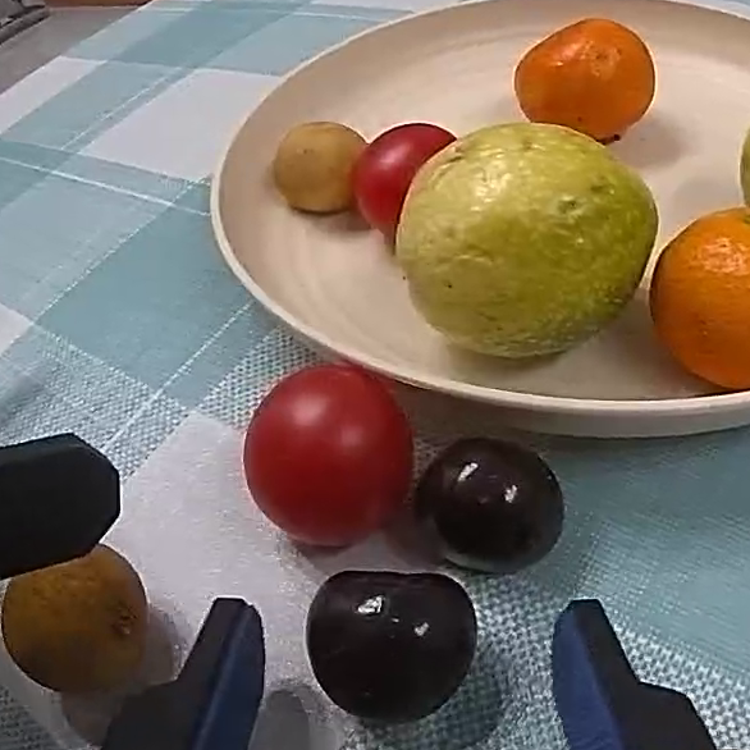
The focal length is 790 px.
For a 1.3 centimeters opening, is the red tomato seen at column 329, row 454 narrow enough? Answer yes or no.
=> No
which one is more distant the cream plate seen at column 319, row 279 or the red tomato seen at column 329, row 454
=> The cream plate
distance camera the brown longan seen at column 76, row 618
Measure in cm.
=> 12.1 centimeters
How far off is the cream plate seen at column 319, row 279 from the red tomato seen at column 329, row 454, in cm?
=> 7.7 centimeters
